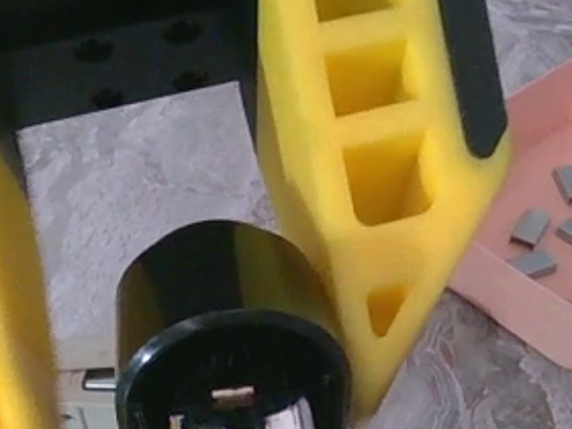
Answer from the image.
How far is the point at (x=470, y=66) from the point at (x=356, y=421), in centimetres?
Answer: 4.6 cm
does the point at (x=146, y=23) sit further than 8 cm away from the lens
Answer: yes
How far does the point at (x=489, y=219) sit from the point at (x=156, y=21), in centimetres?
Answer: 31.1 cm
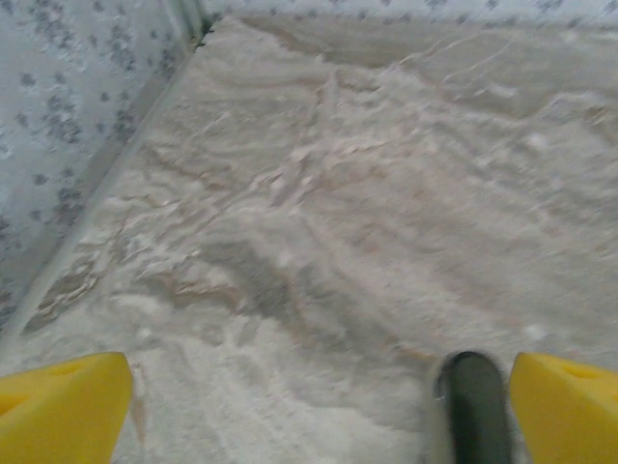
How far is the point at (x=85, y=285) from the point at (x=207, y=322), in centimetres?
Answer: 11.1 cm
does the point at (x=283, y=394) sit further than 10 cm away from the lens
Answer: yes
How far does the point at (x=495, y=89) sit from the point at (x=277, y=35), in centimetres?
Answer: 25.6 cm
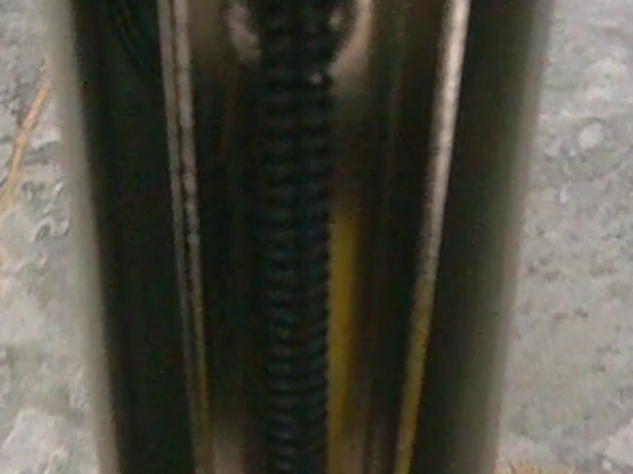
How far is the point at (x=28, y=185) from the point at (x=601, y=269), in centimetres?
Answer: 7.1 cm
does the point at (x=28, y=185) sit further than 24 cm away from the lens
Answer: no
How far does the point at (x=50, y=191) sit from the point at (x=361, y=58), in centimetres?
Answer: 6.0 cm
